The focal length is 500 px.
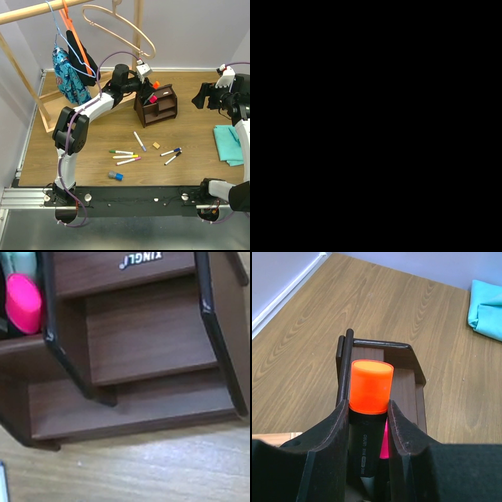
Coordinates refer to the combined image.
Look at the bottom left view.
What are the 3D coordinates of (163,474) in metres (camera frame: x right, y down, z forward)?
(0.031, 0.081, 0.416)

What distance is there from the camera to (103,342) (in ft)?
1.20

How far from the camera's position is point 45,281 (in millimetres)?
341

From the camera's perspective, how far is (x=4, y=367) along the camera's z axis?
0.38 meters

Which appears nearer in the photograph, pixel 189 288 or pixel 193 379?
pixel 189 288

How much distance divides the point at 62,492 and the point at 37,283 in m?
0.19

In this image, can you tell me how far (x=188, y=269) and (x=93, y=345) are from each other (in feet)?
0.31

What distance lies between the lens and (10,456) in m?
0.48

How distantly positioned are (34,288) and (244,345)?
0.512ft

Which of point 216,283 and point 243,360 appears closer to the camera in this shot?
point 216,283

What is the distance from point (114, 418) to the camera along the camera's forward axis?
0.40 meters

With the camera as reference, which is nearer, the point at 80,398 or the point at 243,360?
the point at 243,360

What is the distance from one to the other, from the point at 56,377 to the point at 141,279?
0.410 ft

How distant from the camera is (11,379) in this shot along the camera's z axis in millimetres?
411

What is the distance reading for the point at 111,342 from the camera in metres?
0.36

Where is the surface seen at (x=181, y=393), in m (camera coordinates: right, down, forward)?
(0.043, 0.012, 0.379)

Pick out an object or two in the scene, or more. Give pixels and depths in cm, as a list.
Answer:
- pink-ended highlighter (23, 303): 32.3 cm

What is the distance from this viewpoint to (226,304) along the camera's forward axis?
33.5cm
